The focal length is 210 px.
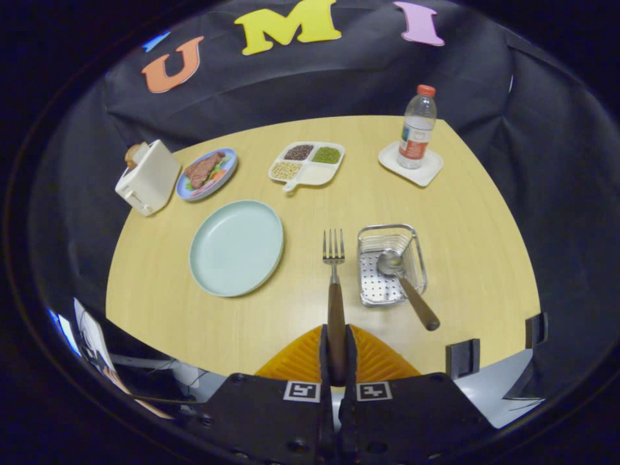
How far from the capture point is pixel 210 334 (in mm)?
304

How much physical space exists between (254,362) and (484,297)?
397 mm

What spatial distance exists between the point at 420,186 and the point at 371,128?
0.306 m

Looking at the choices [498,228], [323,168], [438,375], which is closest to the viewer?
[438,375]

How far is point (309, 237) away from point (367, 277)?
0.433ft

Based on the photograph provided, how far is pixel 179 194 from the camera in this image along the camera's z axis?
49.1cm

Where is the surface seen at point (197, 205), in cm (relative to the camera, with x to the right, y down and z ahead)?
(-30.2, -8.3, 49.2)

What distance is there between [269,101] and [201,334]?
2.815 ft

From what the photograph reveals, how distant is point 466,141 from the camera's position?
64.8cm

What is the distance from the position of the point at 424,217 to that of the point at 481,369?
33.7 centimetres

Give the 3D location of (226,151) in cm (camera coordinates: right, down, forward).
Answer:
(-27.0, -28.6, 56.6)

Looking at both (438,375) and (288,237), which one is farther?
(288,237)

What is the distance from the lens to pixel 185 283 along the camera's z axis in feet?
1.216

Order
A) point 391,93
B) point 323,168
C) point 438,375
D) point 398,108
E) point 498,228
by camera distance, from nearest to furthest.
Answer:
point 438,375, point 498,228, point 323,168, point 391,93, point 398,108

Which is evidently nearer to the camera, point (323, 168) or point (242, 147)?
point (323, 168)

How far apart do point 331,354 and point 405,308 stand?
221mm

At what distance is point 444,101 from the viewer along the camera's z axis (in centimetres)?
52.2

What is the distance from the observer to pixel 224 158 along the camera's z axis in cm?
55.2

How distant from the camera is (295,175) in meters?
0.449

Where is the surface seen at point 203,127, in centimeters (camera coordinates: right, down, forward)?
(-49.3, -52.2, 71.1)

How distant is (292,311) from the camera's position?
307 millimetres

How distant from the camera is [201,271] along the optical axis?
1.200 ft

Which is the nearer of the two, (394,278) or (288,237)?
(394,278)
